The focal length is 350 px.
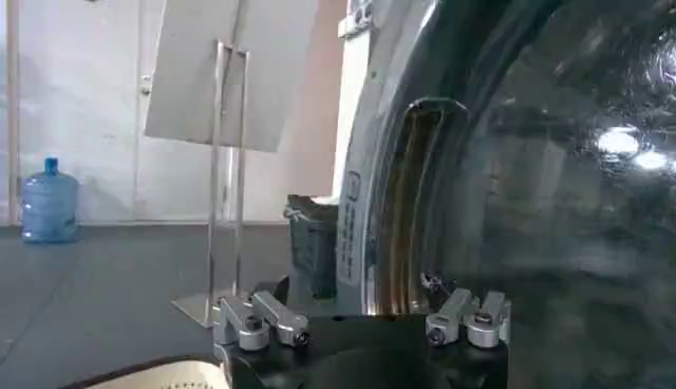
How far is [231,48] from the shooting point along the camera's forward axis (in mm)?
1310

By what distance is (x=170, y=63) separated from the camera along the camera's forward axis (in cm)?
118.5

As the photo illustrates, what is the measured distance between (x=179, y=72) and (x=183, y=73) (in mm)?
15

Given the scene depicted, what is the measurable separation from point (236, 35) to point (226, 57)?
9.2 centimetres

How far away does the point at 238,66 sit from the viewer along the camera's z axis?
1362mm

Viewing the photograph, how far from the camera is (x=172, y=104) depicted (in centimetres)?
123.9

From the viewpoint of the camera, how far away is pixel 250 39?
135.9cm

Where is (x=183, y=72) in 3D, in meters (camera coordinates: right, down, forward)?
(-0.563, -0.454, 1.223)

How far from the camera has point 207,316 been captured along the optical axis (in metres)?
1.320

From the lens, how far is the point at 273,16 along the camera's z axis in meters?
1.387

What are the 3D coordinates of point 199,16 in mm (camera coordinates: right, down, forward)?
(-494, -638, 1190)

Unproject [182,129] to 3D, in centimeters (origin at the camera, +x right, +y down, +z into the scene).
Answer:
(-59.9, -26.4, 129.7)

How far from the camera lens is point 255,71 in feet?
4.679

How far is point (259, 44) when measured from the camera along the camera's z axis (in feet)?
4.571
